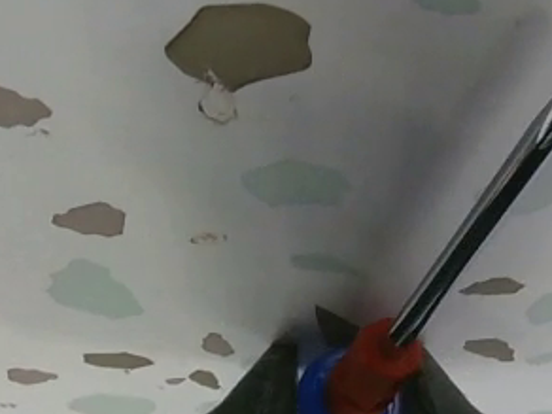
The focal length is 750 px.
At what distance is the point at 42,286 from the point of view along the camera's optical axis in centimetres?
13.1

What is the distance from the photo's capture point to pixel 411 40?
0.081 metres

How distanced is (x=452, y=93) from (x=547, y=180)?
22 millimetres

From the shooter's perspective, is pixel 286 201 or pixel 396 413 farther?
pixel 396 413

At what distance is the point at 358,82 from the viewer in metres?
0.087

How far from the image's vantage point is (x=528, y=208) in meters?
0.104

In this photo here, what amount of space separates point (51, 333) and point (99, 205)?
4.7 cm

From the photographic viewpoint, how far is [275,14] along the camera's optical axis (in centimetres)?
8.0

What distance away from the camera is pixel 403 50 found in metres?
0.082

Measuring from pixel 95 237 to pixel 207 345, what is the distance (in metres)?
0.040

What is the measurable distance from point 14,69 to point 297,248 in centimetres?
4.8

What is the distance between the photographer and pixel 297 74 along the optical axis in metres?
0.086

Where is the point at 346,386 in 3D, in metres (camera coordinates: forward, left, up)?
(0.127, -0.012, -0.031)

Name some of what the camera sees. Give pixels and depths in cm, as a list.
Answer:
- red-and-blue screwdriver (390, 343): 12.4 cm

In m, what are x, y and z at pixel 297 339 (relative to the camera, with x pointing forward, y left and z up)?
(0.143, -0.004, -0.026)

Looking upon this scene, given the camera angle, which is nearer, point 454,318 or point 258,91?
point 258,91

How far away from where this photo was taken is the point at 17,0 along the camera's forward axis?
81 millimetres

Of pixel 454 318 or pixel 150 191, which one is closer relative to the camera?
pixel 150 191
